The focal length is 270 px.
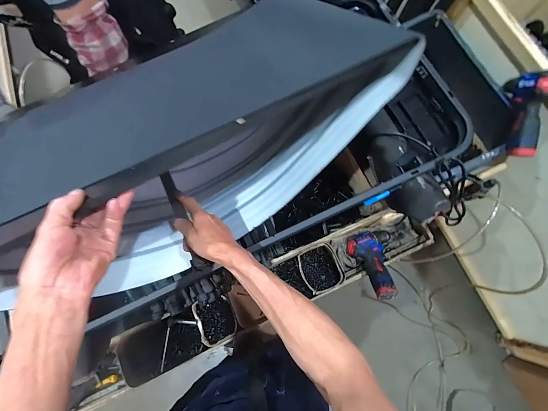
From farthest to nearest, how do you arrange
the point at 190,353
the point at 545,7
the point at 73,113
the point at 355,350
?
the point at 545,7, the point at 190,353, the point at 73,113, the point at 355,350

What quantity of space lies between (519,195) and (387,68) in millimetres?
788

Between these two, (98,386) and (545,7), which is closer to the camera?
(98,386)

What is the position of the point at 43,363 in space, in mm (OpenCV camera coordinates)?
(-223, 153, 265)

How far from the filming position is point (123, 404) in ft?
3.370

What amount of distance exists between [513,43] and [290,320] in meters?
0.895

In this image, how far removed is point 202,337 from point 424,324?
109.4 cm

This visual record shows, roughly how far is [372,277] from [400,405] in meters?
0.949

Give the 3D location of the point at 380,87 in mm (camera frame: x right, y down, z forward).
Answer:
(175, -195, 452)

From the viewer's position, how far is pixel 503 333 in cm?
126.1

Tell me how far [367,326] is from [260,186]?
1.103m

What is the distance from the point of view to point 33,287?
265 millimetres

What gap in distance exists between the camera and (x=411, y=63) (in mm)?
409

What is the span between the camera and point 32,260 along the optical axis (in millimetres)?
270

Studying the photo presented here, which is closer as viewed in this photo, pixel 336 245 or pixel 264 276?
pixel 264 276

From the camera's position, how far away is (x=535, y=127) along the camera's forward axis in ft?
2.154

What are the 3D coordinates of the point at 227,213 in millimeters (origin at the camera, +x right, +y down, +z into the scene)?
(-105, 17, 610)

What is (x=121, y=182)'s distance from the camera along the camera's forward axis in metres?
0.355

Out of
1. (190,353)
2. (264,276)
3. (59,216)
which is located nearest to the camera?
(59,216)

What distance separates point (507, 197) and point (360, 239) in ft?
1.917

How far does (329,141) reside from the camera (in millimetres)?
507

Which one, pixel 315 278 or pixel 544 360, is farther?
pixel 544 360

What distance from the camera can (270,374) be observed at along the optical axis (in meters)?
0.486
